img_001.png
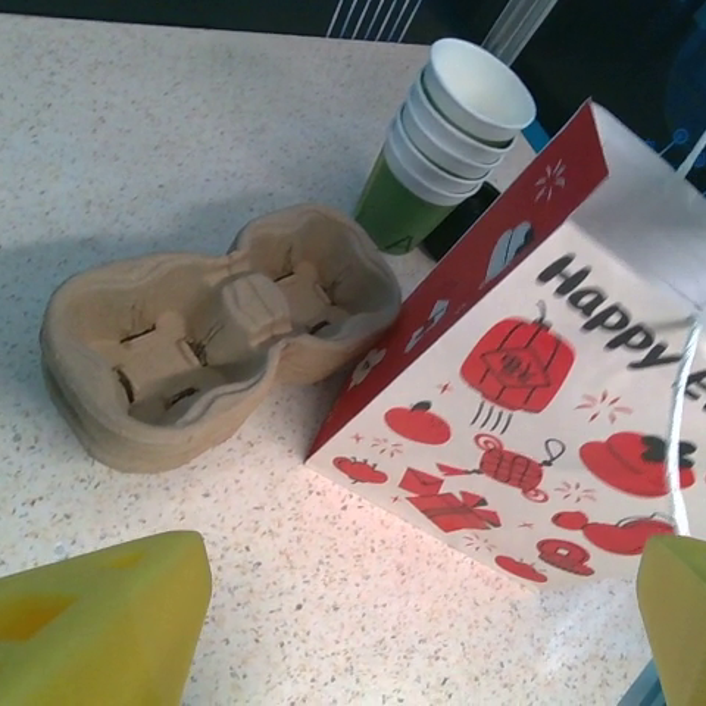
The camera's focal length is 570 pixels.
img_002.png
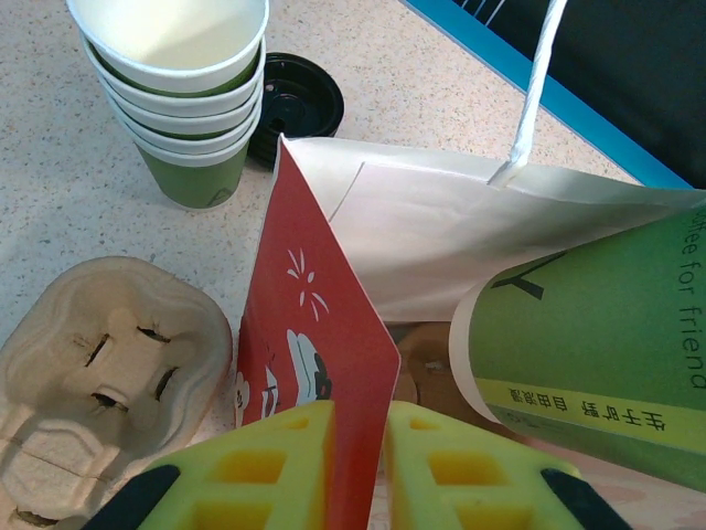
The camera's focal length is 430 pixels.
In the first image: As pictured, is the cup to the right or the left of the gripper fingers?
right
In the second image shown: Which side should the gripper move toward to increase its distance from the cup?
right
